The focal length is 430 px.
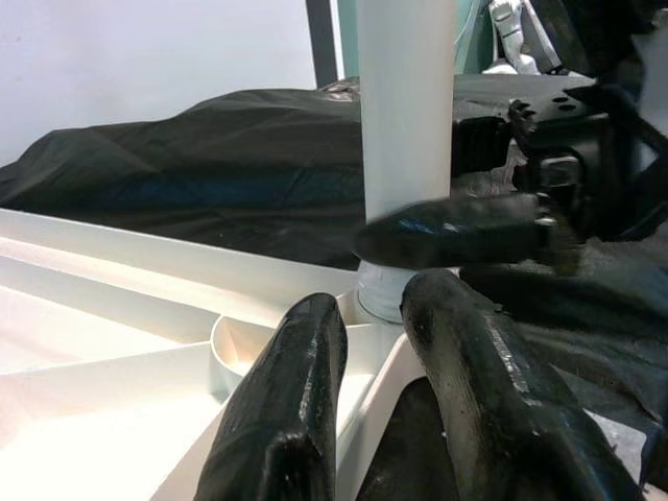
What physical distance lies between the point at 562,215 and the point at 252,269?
5.76 inches

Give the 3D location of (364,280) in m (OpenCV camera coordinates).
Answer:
(0.011, 0.013, 0.175)

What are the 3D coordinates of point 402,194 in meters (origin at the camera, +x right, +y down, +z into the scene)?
(0.024, -0.021, 0.163)

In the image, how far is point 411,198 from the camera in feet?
0.54

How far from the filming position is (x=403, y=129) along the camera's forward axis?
0.15 metres

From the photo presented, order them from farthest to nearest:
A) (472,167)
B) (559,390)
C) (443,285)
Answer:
(472,167) > (443,285) > (559,390)

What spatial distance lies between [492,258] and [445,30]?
7.9cm

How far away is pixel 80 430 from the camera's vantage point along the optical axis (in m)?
0.19

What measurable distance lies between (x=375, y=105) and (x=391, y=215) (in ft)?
0.13

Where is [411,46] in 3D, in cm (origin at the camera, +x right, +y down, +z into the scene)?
(2.4, -6.7, 13.9)

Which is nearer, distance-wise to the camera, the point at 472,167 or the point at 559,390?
the point at 559,390

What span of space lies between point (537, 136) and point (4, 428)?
0.26 meters

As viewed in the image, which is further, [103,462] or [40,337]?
[40,337]

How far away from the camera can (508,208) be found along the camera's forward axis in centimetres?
14.7

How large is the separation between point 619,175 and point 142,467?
0.724ft

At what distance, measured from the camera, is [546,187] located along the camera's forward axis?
6.26 inches

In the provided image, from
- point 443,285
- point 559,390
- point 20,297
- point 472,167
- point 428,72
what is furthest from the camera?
point 20,297

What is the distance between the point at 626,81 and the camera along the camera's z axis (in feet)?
0.48

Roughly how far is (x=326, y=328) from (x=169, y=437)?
145 mm

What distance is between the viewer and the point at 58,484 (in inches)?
6.92

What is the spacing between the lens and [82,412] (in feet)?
0.66

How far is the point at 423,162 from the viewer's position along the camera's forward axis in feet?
0.52

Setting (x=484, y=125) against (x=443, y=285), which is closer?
(x=443, y=285)
